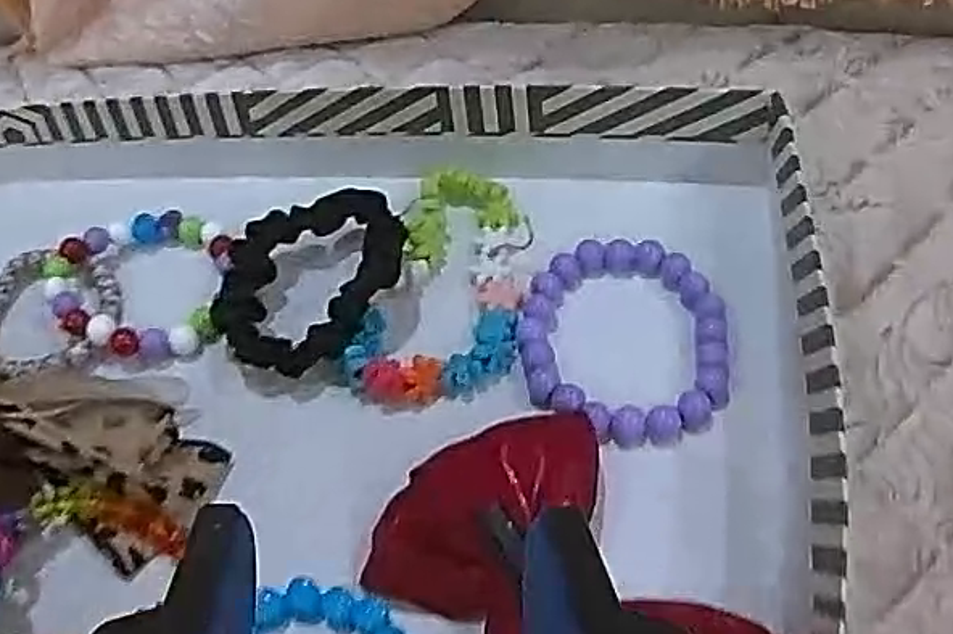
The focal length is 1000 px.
The breadth of the black scrunchie is about 6.3 centimetres.
Checking the striped-rim tray against the red velvet bow, the one with less depth is the red velvet bow.
The z-distance from the camera to the black scrunchie is 30.2 centimetres.
